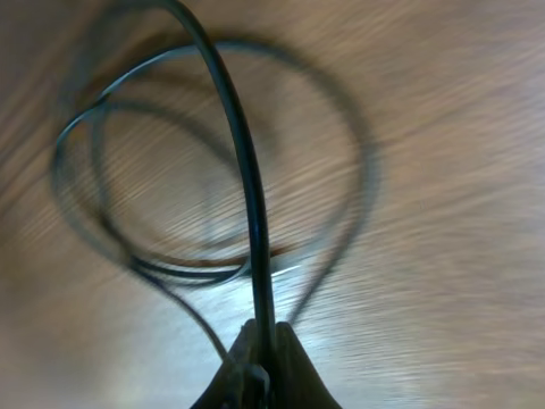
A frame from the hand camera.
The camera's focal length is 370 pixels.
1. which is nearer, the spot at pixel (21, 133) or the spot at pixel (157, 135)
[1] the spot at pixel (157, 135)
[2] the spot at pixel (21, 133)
1
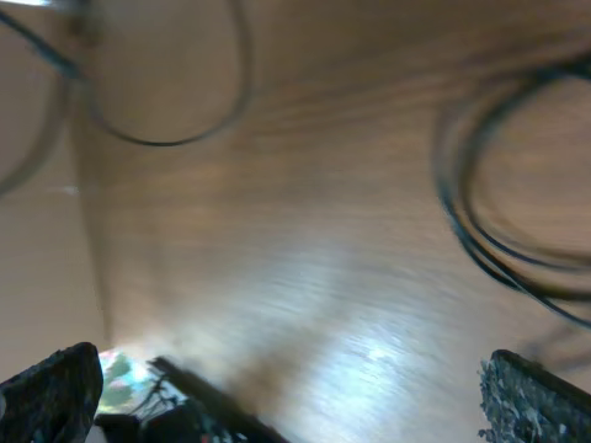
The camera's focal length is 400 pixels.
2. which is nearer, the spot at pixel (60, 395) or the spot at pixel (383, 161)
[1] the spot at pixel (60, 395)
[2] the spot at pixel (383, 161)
1
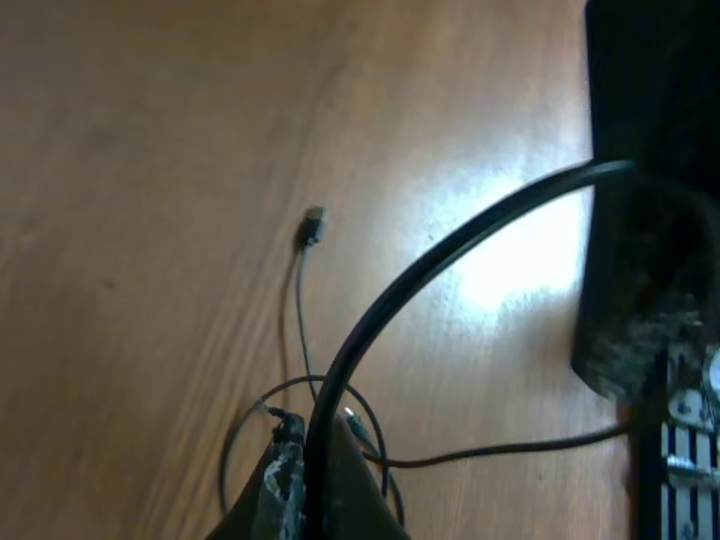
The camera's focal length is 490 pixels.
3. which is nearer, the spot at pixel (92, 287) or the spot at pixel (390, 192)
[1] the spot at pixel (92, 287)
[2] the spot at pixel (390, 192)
1
